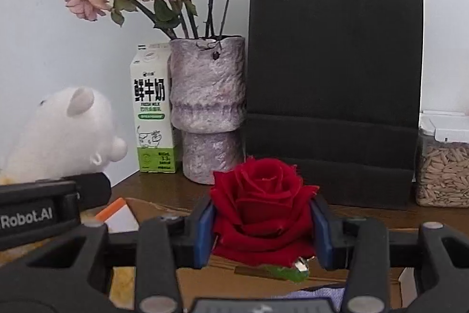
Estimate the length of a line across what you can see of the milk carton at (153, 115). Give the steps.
True size ≈ 23.2 cm
Edges: (148, 44), (158, 172)
Size in pixels = √((158 - 148)² + (172 - 44)²) = 128 px
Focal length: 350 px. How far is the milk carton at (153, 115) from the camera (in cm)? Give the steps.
Distance from the camera = focal length · true size / size in pixels = 350 · 23.2 / 128 = 63.4 cm
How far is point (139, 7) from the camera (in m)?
0.52
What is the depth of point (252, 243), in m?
0.12
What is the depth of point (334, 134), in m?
0.49
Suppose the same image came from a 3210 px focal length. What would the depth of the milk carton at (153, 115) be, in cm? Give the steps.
Distance from the camera = focal length · true size / size in pixels = 3210 · 23.2 / 128 = 581.8 cm
